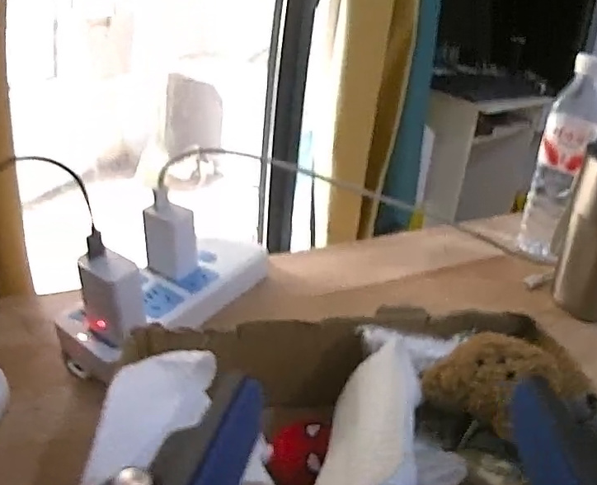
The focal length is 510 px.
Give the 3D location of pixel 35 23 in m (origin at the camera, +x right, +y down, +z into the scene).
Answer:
(-1.034, -0.821, 1.611)

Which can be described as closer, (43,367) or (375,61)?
(43,367)

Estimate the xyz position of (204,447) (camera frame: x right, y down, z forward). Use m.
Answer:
(-0.019, 0.039, 0.092)

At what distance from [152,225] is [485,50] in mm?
1693

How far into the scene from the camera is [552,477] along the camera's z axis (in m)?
0.084

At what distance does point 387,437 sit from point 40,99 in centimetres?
206.1

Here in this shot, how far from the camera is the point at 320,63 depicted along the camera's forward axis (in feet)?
3.709

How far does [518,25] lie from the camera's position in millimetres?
1617

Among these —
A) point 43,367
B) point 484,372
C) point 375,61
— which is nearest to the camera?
point 484,372

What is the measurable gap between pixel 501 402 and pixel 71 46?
189.5cm

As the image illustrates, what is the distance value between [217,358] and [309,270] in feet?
0.635

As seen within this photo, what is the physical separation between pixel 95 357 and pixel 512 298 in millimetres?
364

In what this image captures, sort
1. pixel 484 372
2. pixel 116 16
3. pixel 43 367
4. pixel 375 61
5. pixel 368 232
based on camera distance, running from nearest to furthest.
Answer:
pixel 484 372, pixel 43 367, pixel 375 61, pixel 368 232, pixel 116 16

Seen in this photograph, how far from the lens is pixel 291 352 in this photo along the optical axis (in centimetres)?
30.0

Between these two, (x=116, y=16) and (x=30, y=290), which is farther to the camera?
(x=116, y=16)

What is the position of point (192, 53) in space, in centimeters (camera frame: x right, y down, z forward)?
(-38.7, -65.6, 166.2)

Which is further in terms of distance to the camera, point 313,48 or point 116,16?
point 116,16

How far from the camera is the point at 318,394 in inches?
12.46

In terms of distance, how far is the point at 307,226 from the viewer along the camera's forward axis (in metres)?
1.463

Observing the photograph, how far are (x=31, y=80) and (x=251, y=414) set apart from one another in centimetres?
210.1

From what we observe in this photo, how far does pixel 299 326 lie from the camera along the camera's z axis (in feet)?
0.963

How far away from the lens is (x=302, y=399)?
316 millimetres

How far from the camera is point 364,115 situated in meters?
0.999
